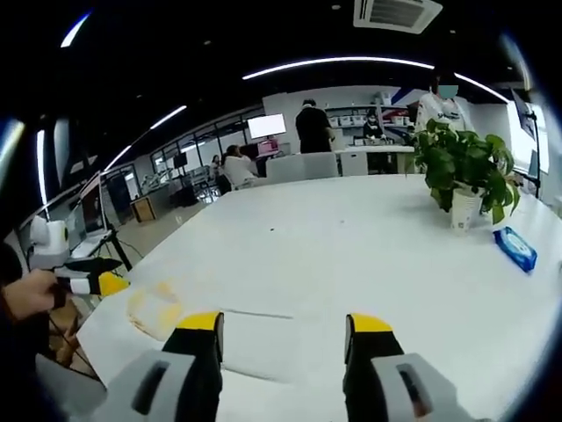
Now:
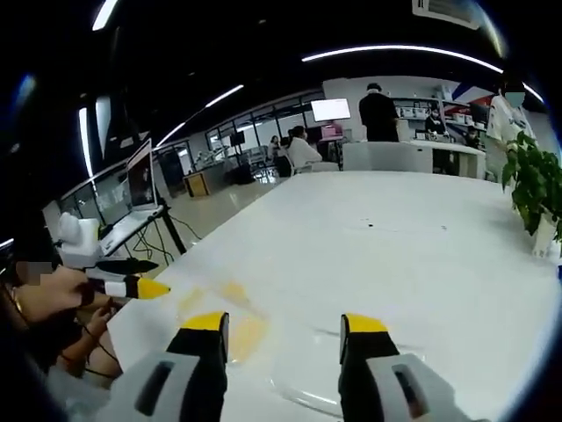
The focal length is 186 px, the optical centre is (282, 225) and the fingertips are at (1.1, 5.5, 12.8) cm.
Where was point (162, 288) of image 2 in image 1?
[121, 283]
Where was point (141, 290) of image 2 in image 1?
[103, 285]
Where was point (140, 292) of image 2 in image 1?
[101, 287]
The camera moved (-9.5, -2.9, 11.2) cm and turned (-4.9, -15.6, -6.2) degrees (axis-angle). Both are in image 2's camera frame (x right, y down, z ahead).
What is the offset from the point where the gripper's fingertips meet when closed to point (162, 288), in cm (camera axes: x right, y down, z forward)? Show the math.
In image 1: (121, 283)
Lens distortion: too large to triangulate
Estimated depth ≈ 20.4 cm
Right of the camera ≈ -16.6 cm
Down from the camera ≈ 8.7 cm
Offset = (right, down, depth) - fingertips = (-16.6, 8.7, 20.4) - (1.1, 5.5, 12.8) = (-17.7, 3.2, 7.6) cm
Would the fingertips close on that exact spot? no
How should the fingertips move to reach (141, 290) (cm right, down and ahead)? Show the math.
In image 1: (103, 285)
Lens distortion: significant, but it mostly cancels in the depth
Without the rotation = (103, 285) rotated by (4.9, 15.6, 6.2) degrees = (181, 245)
Shift in y = 245 - 290 = -45 px
Pixels from centre = 245 - 225 = 20 px
Depth = (focal length · move down - pixels from centre · move ahead) / shift = (186 · (-2.9) - 20 · 11.2) / (-45) = (-539.4 - 224) / (-45) = -763.4 / (-45) = 17.0 cm
Right of the camera ≈ -17.5 cm
Down from the camera ≈ 8.1 cm
Offset = (right, down, depth) - fingertips = (-17.5, 8.1, 17.0) - (1.1, 5.5, 12.8) = (-18.6, 2.6, 4.2) cm
Would the fingertips close on that exact spot? no
